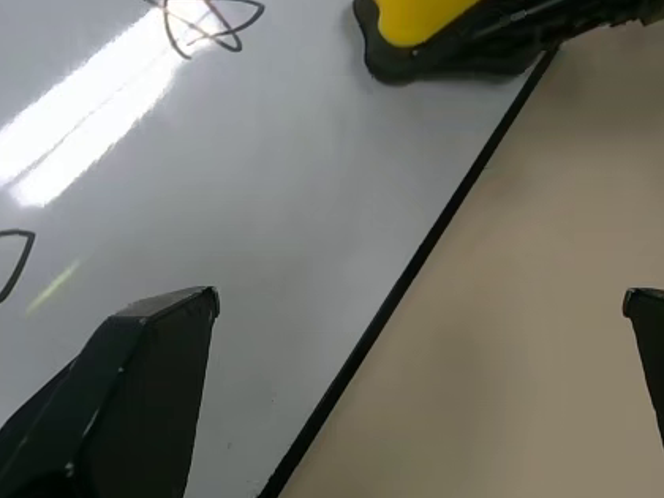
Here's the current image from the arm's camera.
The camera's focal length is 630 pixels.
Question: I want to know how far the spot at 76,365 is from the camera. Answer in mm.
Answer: 71 millimeters.

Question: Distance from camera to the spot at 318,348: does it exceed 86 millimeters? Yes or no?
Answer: Yes.

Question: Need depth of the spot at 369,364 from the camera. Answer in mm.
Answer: 206 millimeters.

